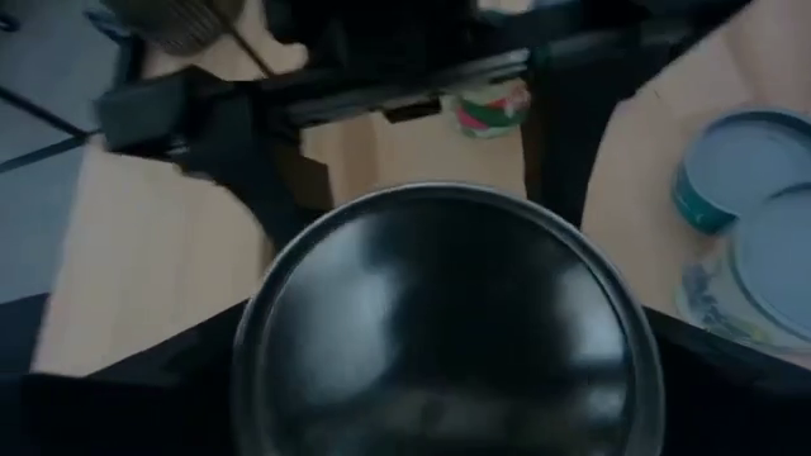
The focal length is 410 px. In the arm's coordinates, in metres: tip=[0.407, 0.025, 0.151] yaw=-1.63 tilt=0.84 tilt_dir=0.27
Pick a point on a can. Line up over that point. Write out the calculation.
Can: pixel (744, 291)
Spot straight below the gripper: (445, 303)
Gap right in the picture ≈ 0.095 m
Gap up in the picture ≈ 0.015 m
Picture right, in the arm's axes = (cos(yaw), sin(yaw)) = (cos(-1.63), sin(-1.63)) = (-0.059, -0.998)
Picture up, in the arm's axes = (-sin(yaw), cos(yaw)) = (0.998, -0.059)
Move = gap right · picture right + gap up · picture up = 0.095 · (-0.059, -0.998) + 0.015 · (0.998, -0.059) = (0.009, -0.096) m
Target = tip + move = (0.407, 0.025) + (0.009, -0.096) = (0.416, -0.071) m
Length of the move = √(0.009² + (-0.096)²) = 0.096 m
Lined up before the move (within 0.02 m)? 0.096 ≥ 0.02, so no
